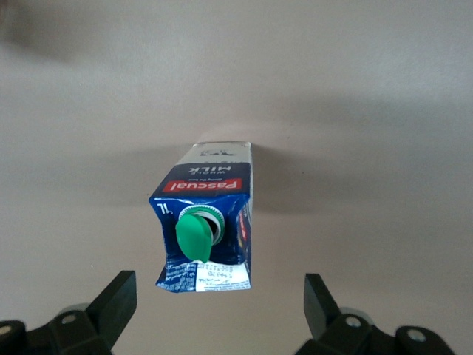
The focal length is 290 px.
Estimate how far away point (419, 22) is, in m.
0.321
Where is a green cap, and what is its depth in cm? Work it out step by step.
Pixel: (196, 236)
Opposite edges: (189, 259), (207, 205)
Size in the image = √((207 − 189)² + (259 − 205)²) = 57 px
Actual size ≈ 3.5 cm
Depth = focal length × actual size ÷ size in the image = 290 × 3.5 ÷ 57 = 17.8 cm
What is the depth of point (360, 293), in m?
0.439
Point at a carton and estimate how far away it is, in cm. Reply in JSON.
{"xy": [201, 203], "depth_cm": 18.9}
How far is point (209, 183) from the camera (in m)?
0.215
